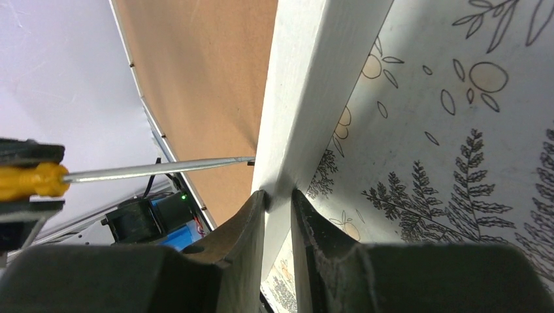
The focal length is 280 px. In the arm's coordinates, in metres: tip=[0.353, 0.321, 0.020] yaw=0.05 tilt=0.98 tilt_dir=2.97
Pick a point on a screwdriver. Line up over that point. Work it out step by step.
Screwdriver: pixel (45, 180)
Where the gripper would land: (303, 181)
Gap right in the image: about -0.048 m
Gap up in the image: about 0.023 m
Image right, in the arm's axes = (cos(yaw), sin(yaw)) = (cos(0.05), sin(0.05)) = (0.999, 0.050)
Image up, in the arm's axes = (-sin(yaw), cos(yaw)) = (-0.050, 0.999)
Move = gap right * image right + gap up * image up = -0.048 * (0.999, 0.050) + 0.023 * (-0.050, 0.999) = (-0.049, 0.021) m
New position = tip + move = (0.353, 0.321) + (-0.049, 0.021) = (0.304, 0.342) m
Distance to move = sqrt((-0.049)^2 + 0.021^2) = 0.053 m
Lined up before moving (within 0.02 m)? 0.053 >= 0.02, so no
